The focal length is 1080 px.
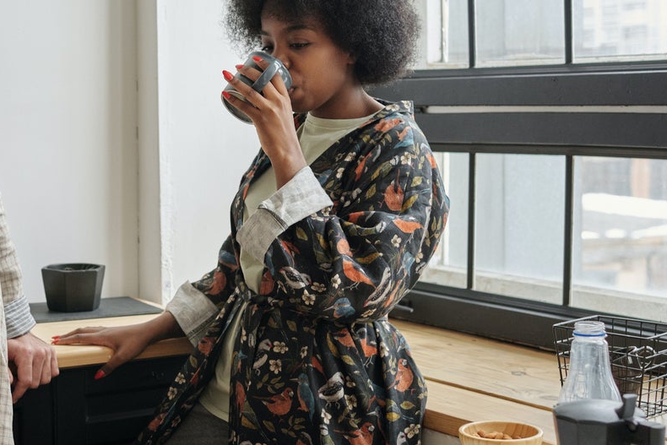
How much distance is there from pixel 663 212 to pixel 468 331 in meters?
0.59

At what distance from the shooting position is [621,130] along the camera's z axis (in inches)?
92.0

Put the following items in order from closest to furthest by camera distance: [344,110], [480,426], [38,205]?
[480,426] → [344,110] → [38,205]

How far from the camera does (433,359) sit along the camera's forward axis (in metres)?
2.47

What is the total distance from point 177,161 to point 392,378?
3.40 feet

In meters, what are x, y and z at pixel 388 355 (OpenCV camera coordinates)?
(0.10, 0.24, 1.98)

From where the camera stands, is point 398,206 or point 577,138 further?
point 577,138

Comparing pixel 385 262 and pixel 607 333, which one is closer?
pixel 385 262

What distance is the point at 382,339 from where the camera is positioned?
77.9 inches

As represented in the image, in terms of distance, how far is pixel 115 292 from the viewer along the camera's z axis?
2802mm

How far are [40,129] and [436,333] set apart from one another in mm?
1114

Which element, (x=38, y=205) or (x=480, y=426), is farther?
(x=38, y=205)

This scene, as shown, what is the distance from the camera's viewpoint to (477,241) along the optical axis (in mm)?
2788

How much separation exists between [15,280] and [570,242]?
4.16 ft

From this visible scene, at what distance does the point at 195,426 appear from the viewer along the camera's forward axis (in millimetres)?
2166

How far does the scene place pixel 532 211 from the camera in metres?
2.63

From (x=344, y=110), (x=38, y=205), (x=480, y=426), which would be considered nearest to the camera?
(x=480, y=426)

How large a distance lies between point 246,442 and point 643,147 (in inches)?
40.2

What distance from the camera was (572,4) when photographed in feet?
8.17

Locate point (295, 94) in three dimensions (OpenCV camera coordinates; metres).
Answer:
(-0.07, -0.24, 2.03)

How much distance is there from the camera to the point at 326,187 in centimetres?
196

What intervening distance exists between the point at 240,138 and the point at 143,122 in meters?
0.28

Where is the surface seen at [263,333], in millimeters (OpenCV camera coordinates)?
(-129, 203, 1987)
